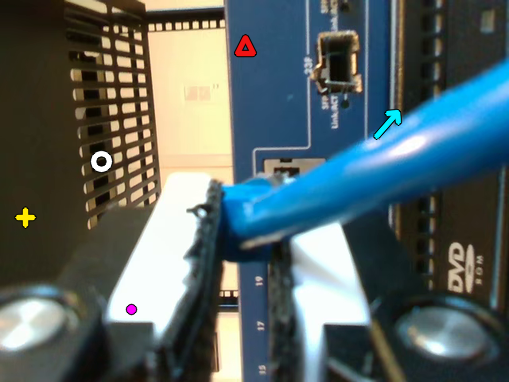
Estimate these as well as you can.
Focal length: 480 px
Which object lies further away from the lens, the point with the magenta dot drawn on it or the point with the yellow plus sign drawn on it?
The point with the yellow plus sign drawn on it
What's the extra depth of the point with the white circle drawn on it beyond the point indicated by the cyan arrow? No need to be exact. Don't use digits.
Two hundred seventy-five millimetres
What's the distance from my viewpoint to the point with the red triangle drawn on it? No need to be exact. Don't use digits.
One hundred thirty-one millimetres
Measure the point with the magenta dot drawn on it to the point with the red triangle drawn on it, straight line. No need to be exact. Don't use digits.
Eighty-five millimetres
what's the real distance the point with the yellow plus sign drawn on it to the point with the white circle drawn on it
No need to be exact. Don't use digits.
One hundred ten millimetres
